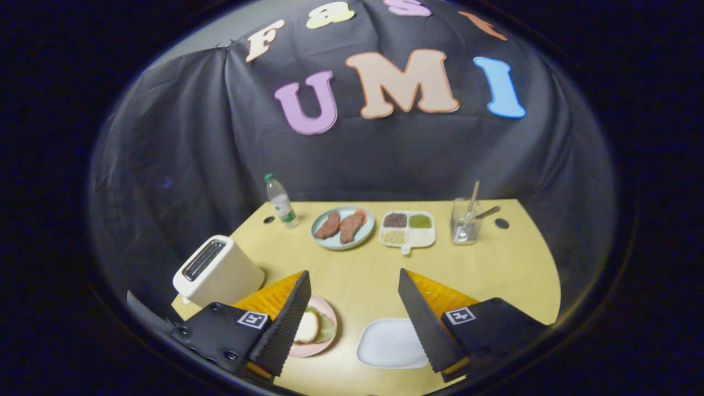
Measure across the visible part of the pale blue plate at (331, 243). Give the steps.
Real size ~ 20.5 cm
Edges: (311, 227), (373, 227)
Size in pixels = 373 - 311 = 62 px
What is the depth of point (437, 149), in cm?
57.3
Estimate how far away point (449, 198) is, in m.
0.673
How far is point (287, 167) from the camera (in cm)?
81.0
